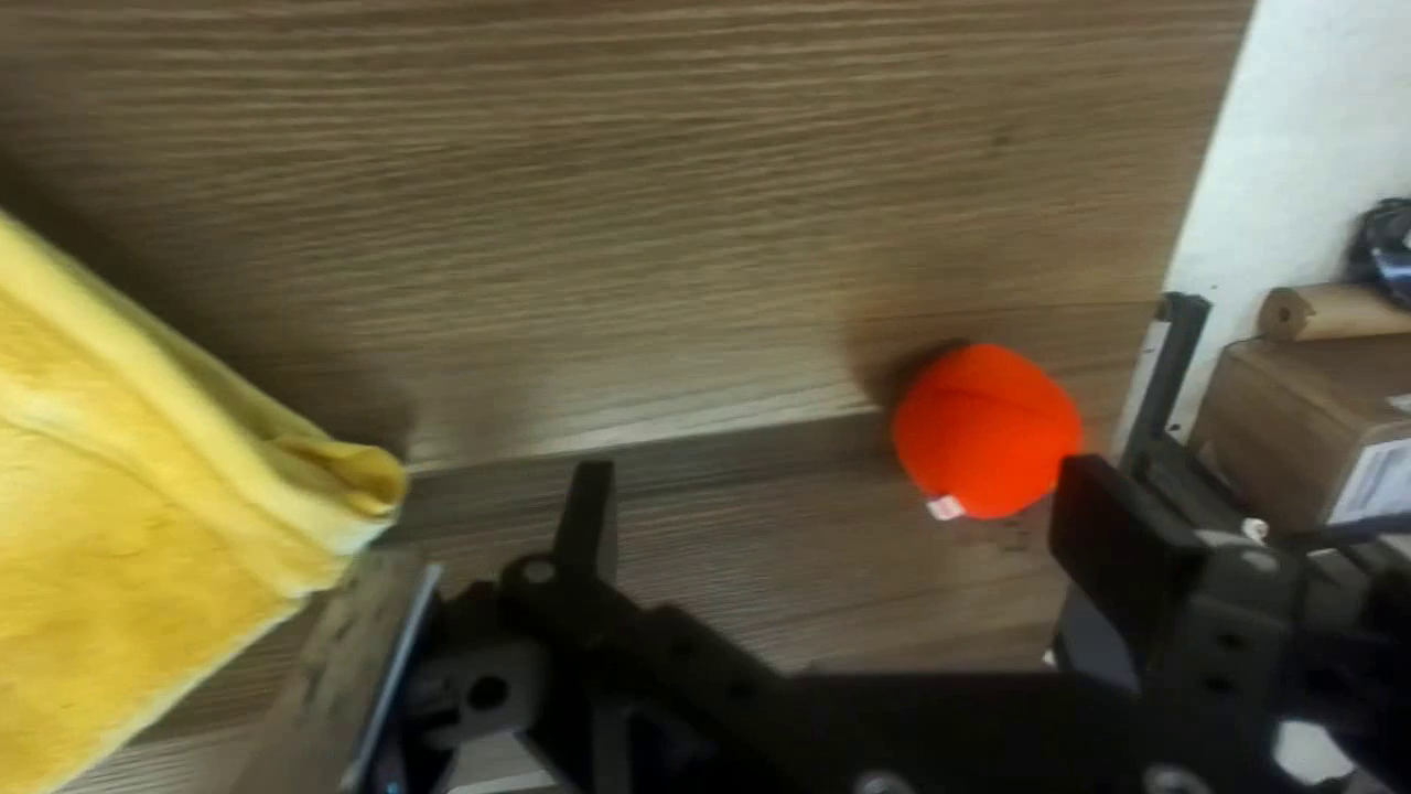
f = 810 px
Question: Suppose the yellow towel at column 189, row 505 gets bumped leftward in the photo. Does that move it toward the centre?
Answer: no

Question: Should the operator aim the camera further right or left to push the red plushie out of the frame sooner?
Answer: left

